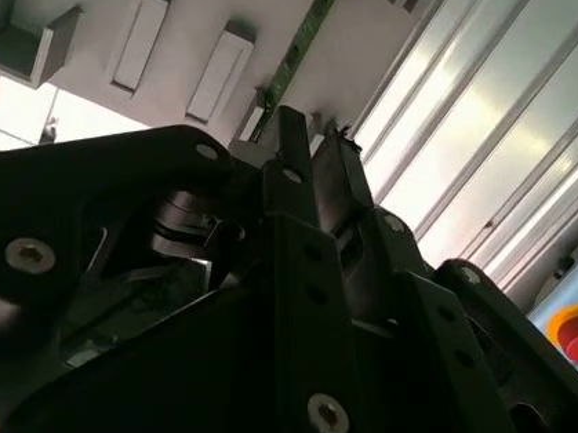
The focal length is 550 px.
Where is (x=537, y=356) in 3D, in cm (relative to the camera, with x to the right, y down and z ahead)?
(4.6, 2.6, 10.5)

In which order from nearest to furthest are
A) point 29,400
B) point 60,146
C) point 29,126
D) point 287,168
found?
point 29,400
point 60,146
point 287,168
point 29,126

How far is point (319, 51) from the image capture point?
289 mm

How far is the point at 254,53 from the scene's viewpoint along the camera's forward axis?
11.35 inches

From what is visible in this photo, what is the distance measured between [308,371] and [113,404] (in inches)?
0.93

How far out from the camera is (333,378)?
7.1 cm

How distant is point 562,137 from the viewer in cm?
33.0

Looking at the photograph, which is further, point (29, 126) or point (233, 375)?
point (29, 126)

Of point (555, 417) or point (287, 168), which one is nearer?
point (555, 417)

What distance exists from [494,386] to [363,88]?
0.240m

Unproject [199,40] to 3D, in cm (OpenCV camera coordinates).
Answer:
(-4.8, -9.4, 28.3)

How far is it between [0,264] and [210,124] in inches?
9.52

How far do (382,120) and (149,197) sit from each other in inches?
9.60

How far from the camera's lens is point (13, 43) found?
267mm

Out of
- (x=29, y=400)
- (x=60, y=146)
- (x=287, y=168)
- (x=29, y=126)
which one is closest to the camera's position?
(x=29, y=400)

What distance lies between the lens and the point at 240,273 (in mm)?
97

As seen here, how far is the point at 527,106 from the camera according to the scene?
0.318m

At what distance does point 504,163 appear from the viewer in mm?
340

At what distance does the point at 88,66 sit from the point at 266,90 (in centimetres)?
9.8

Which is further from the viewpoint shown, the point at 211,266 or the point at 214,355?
the point at 211,266

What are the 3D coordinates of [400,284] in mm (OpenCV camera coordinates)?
(20, 12, 101)

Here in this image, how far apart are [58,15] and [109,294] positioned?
9.29 inches

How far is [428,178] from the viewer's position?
0.345 meters
